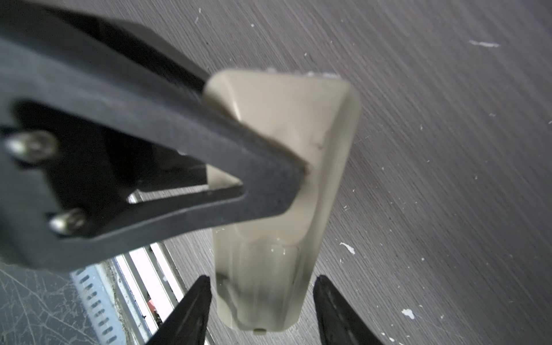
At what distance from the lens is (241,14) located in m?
0.218

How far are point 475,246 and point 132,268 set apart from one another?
0.358m

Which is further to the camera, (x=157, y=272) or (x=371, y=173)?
(x=157, y=272)

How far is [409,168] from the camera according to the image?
0.184 m

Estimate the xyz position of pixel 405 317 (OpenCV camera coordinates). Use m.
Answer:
(0.134, 0.126, 0.181)

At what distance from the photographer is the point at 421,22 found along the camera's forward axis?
18.4cm

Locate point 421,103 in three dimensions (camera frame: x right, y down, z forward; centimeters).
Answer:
(15.0, -6.3, 18.3)

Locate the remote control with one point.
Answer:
(283, 178)

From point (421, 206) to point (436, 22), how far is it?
0.163 meters

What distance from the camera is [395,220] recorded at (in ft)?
0.606

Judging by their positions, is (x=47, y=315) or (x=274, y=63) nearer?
(x=274, y=63)

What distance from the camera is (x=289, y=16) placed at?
0.681ft

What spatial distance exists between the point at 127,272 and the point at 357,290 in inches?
10.32

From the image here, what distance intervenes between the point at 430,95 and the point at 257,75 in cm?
21.2

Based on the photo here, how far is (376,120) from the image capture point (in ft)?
0.623

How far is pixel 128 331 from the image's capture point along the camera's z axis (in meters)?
0.229

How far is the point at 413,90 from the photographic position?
0.184 m

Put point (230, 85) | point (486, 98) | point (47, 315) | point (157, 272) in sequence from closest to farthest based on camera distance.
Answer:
point (230, 85), point (486, 98), point (157, 272), point (47, 315)
